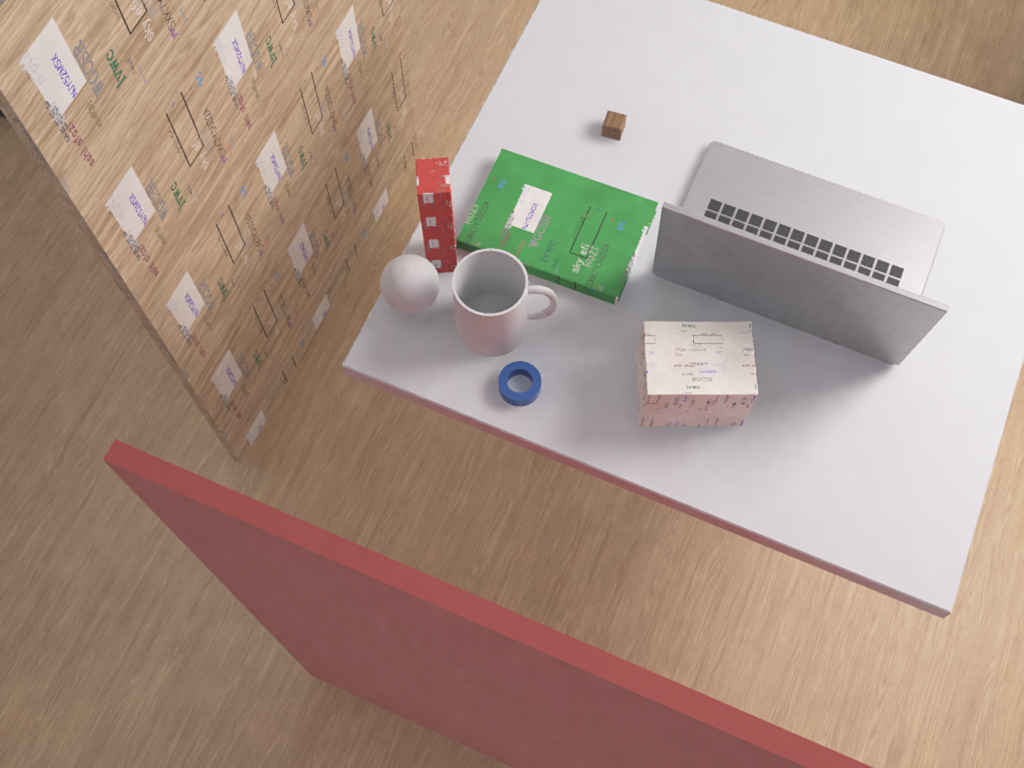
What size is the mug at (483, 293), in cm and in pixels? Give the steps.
Real size: about 11.9 cm
Edges: (456, 266), (524, 334)
Size in pixels = sqrt((524 - 456)^2 + (334 - 266)^2) = 96 px
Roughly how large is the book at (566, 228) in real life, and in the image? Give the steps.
Real size: about 22.2 cm
Edges: (478, 196), (637, 254)
Size in pixels = sqrt((637 - 478)^2 + (254 - 196)^2) = 169 px
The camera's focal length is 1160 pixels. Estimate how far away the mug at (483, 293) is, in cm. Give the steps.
Depth = focal length * real size / size in pixels = 1160 * 11.9 / 96 = 143.8 cm
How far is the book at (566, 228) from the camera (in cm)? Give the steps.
Depth = focal length * real size / size in pixels = 1160 * 22.2 / 169 = 152.4 cm
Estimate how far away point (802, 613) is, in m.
2.006
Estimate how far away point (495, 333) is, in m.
1.390
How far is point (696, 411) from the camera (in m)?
1.370
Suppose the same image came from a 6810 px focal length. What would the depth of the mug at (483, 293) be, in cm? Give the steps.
Depth = focal length * real size / size in pixels = 6810 * 11.9 / 96 = 844.2 cm
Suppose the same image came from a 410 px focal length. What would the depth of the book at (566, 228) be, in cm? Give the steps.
Depth = focal length * real size / size in pixels = 410 * 22.2 / 169 = 53.9 cm
